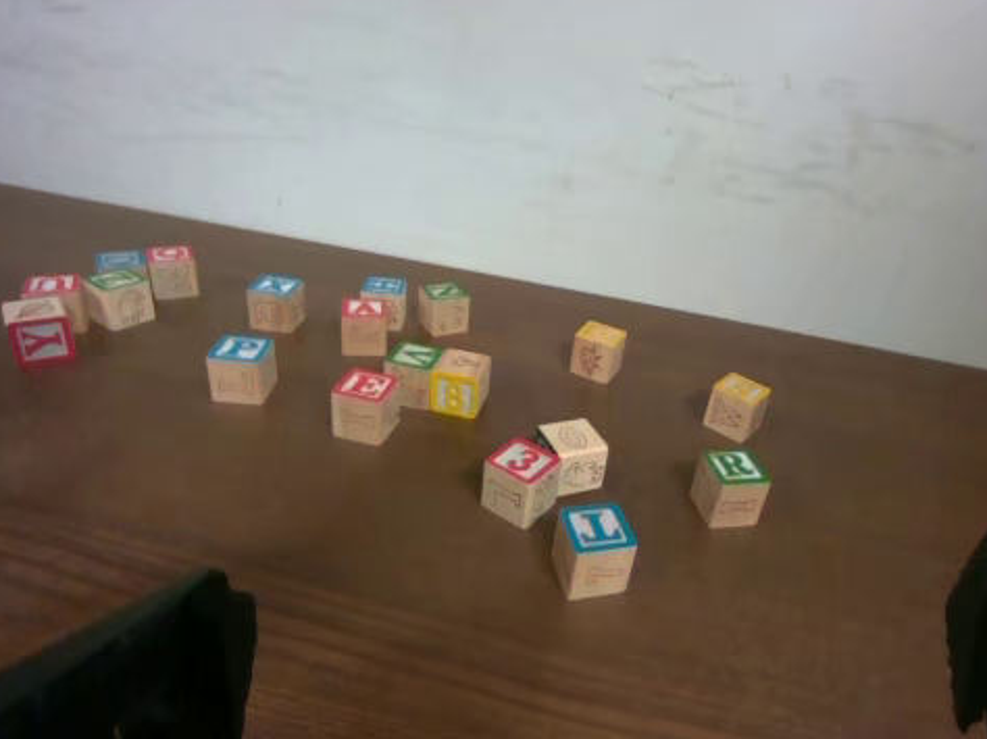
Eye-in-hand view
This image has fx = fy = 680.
<question>How far away does the yellow cube seen at x=461, y=375 sit from the point where this was shot (centimetres)?</question>
<answer>41.7 cm.</answer>
<question>Tell me if the yellow cube seen at x=461, y=375 is wider than 1.9 cm. Yes or no?</question>
<answer>Yes.</answer>
